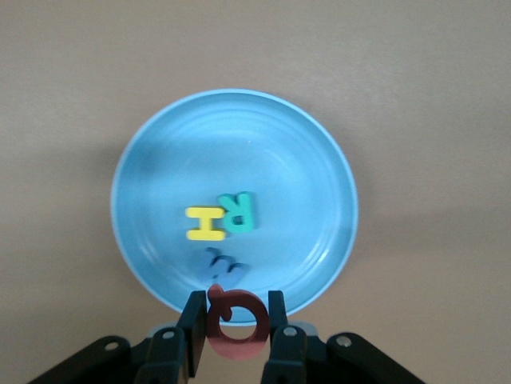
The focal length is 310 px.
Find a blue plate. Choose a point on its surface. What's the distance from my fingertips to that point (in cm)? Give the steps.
Where the fingertips would meet: at (236, 306), depth ≈ 16.4 cm
Blue plate: at (217, 143), depth ≈ 25.5 cm
Ahead = object depth - fingertip depth = 25.5 - 16.4 = 9.1 cm
Right of the fingertips ≈ -2.2 cm
Down from the fingertips ≈ -10.1 cm
Distance = √(ahead² + right² + down²) = √(9.1² + (-2.2)² + (-10.1)²) = 13.8 cm
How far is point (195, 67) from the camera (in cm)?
24.9
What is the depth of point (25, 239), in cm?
28.5
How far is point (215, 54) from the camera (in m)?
0.246
